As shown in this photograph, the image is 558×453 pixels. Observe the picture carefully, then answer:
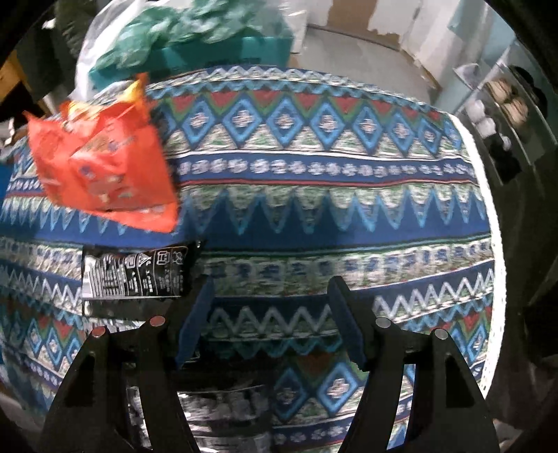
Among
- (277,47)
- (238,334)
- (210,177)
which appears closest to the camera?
(238,334)

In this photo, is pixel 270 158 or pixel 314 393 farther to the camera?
pixel 270 158

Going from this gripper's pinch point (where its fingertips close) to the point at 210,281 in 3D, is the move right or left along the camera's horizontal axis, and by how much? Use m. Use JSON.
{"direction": "left", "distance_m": 0.032}

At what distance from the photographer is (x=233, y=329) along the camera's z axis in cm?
12.6

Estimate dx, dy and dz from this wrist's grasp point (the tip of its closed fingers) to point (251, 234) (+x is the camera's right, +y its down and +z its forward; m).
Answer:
(-0.013, -0.030, 0.016)

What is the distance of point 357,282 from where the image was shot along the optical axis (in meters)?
0.137

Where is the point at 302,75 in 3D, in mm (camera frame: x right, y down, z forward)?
(30, -138, 163)

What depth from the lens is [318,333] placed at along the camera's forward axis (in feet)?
0.416

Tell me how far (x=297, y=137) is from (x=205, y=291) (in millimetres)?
131

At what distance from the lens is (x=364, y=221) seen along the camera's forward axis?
0.148 meters

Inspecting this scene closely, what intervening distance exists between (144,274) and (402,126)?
23.8 centimetres

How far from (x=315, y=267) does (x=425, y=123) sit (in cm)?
18.3

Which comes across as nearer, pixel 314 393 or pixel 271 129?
pixel 314 393

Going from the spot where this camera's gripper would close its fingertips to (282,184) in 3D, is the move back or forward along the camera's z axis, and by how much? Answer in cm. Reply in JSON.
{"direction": "forward", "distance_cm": 2.4}

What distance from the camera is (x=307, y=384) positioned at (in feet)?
0.377

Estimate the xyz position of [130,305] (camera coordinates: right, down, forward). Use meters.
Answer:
(-0.085, 0.049, 0.105)

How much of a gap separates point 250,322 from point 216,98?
0.576ft

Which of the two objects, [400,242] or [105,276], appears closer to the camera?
[105,276]

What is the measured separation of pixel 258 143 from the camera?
157mm

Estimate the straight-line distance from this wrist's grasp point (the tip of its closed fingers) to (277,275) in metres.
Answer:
0.010

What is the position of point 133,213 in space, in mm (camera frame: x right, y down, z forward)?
(-103, -9, 139)

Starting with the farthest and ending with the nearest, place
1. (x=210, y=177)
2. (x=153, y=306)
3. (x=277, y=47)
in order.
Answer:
(x=277, y=47) → (x=210, y=177) → (x=153, y=306)

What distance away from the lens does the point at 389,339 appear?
62mm

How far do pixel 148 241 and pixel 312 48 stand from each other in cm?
122.0

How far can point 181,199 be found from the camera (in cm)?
14.5

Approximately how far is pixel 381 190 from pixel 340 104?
84 millimetres

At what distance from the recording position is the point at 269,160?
0.512 ft
